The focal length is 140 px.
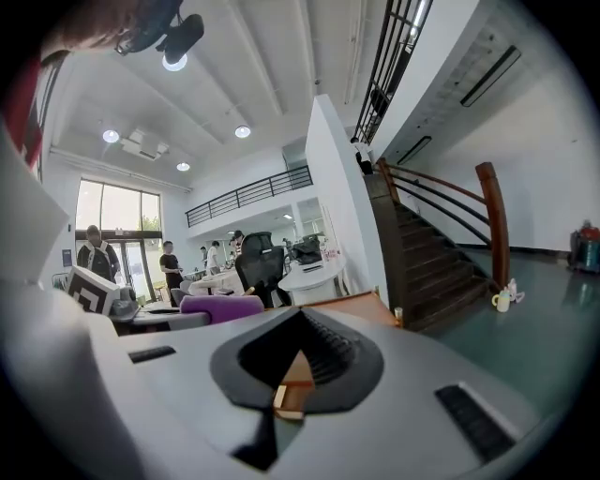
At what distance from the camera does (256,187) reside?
4.554 m

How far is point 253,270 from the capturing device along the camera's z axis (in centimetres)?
100.1

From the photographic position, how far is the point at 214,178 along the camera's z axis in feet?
15.530

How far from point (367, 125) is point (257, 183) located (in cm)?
369.6

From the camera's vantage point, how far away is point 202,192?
15.828ft

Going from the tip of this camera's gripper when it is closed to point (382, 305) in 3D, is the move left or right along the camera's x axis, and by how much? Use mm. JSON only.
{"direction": "right", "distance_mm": 310}

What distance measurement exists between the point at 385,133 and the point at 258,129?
4438 mm

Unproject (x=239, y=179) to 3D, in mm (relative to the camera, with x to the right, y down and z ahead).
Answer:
(-2239, -2192, 4628)

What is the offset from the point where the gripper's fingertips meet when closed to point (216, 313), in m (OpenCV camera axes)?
(-0.114, 0.050, 0.063)

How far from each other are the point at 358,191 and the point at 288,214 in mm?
4471

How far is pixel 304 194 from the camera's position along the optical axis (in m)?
4.350

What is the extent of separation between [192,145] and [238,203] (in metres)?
2.819

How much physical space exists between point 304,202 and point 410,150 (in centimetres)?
313.5

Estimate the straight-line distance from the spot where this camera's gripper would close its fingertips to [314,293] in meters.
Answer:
0.724

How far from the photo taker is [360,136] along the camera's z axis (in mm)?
3113

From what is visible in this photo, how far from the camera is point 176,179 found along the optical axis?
14.305 feet

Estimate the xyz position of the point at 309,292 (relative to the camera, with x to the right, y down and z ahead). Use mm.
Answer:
(44, 292, 780)

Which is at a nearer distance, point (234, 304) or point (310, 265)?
point (234, 304)

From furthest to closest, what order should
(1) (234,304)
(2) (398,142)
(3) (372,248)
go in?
1. (2) (398,142)
2. (3) (372,248)
3. (1) (234,304)

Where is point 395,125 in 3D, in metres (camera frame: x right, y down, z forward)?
(1.403, -1.744, 1.560)

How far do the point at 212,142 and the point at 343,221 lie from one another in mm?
5703

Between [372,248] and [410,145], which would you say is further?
[410,145]

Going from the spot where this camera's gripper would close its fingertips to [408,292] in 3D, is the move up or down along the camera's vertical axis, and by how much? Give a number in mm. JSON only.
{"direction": "down", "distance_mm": 250}

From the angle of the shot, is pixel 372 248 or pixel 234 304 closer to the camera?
pixel 234 304

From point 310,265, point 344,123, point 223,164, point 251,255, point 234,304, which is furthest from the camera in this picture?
point 223,164

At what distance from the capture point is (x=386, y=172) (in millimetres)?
2427

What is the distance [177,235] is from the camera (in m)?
4.416
